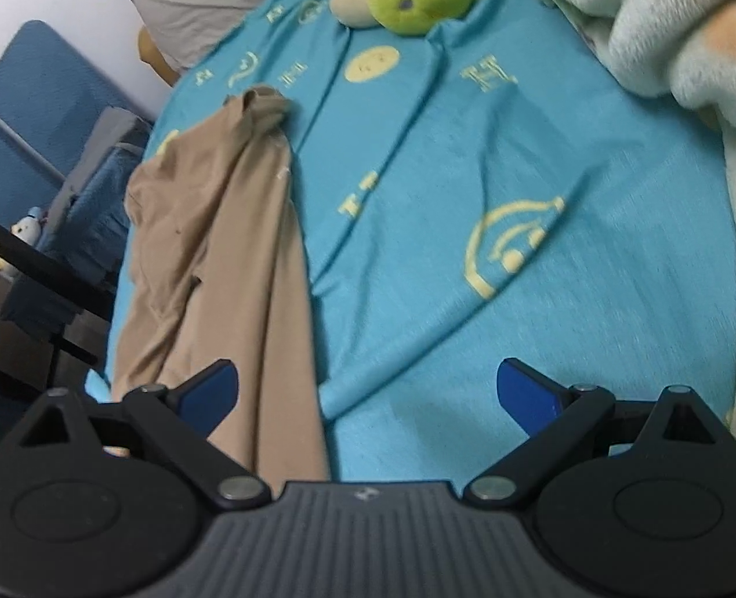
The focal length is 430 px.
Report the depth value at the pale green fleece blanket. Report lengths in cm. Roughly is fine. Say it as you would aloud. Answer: twelve centimetres
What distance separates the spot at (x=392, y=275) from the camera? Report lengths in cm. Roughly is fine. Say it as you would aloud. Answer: twenty-eight centimetres
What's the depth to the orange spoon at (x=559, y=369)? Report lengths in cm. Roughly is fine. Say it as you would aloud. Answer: not visible
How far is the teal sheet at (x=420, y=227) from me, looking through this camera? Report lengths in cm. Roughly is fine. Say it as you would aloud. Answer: twenty-nine centimetres
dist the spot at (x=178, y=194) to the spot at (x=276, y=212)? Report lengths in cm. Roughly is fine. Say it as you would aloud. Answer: eighteen centimetres
